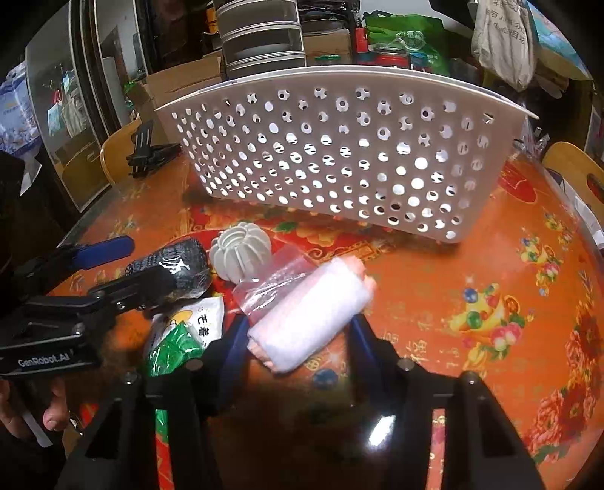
I want to know how far point [290, 144] is from the camera. Answer in inches. No need to be exact. 5 inches.
Less than 4 inches from the camera: is that where the cream ribbed ball located at [240, 251] is? Reply YES or NO. NO.
what is distance of point [427, 202] to the camera
Answer in inches. No need to be exact. 5 inches.
Now determine: the black folding stand located at [151, 151] or the white perforated basket located at [340, 151], which is farther from the camera? The black folding stand.
depth of the green-and-white packet located at [185, 336]
Answer in inches. No need to be exact. 5 inches.
